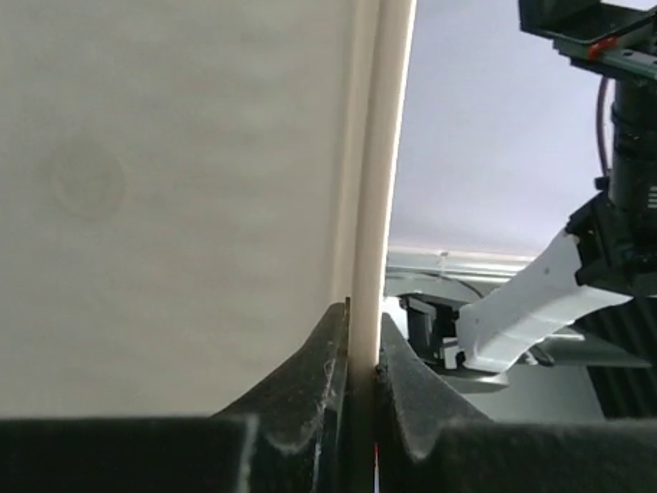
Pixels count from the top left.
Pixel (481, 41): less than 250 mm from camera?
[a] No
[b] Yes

a

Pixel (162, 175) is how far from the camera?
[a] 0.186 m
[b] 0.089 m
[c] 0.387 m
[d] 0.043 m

a

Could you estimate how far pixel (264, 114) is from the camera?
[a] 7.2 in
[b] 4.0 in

a

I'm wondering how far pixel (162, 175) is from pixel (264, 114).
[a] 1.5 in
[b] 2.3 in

a

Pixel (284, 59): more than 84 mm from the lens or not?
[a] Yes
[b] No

a

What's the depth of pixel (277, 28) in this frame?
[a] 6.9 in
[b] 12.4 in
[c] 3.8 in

a

